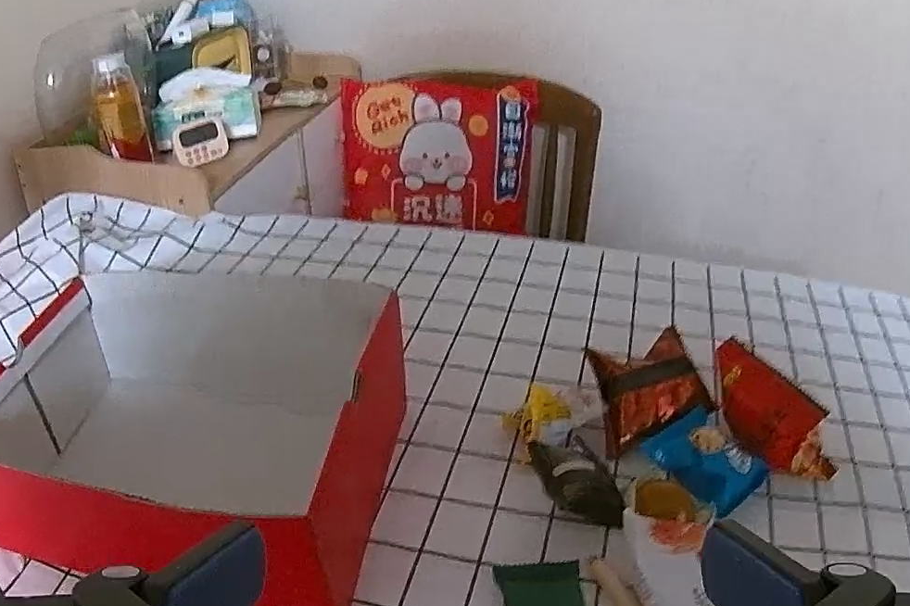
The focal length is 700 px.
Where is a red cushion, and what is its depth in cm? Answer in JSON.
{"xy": [427, 152], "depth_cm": 116.5}
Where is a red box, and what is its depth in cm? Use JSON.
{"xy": [155, 410], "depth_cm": 51.7}
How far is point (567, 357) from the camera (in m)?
0.583
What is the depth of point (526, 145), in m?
1.201
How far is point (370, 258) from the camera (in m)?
0.713
